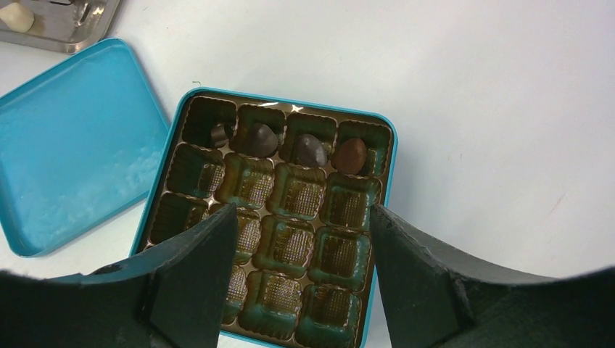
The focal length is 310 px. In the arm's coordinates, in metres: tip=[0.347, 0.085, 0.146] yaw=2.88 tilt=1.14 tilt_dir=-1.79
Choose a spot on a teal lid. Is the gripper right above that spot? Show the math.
Teal lid: pixel (84, 127)
Going straight down, the gripper lands at: (315, 230)
Error right in the picture ≈ -0.246 m
Error up in the picture ≈ 0.110 m
Picture right, in the arm's axes = (cos(yaw), sin(yaw)) = (cos(2.88), sin(2.88)) = (-0.966, 0.259)
Picture up, in the arm's axes = (-sin(yaw), cos(yaw)) = (-0.259, -0.966)
Move = error right * picture right + error up * picture up = -0.246 * (-0.966, 0.259) + 0.110 * (-0.259, -0.966) = (0.209, -0.170) m
New position = tip + move = (0.347, 0.085) + (0.209, -0.170) = (0.556, -0.085) m
Length of the move = sqrt(0.209^2 + (-0.170)^2) = 0.269 m
Lined up (within 0.02 m)? 0.269 >= 0.02, so no
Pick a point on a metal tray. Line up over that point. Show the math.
Metal tray: pixel (71, 25)
Going straight down, the gripper lands at: (315, 230)
Error right in the picture ≈ -0.287 m
Error up in the picture ≈ 0.241 m
Picture right, in the arm's axes = (cos(yaw), sin(yaw)) = (cos(2.88), sin(2.88)) = (-0.966, 0.259)
Picture up, in the arm's axes = (-sin(yaw), cos(yaw)) = (-0.259, -0.966)
Move = error right * picture right + error up * picture up = -0.287 * (-0.966, 0.259) + 0.241 * (-0.259, -0.966) = (0.215, -0.307) m
New position = tip + move = (0.347, 0.085) + (0.215, -0.307) = (0.562, -0.222) m
Length of the move = sqrt(0.215^2 + (-0.307)^2) = 0.375 m
Lined up before moving (within 0.02 m)? 0.375 >= 0.02, so no
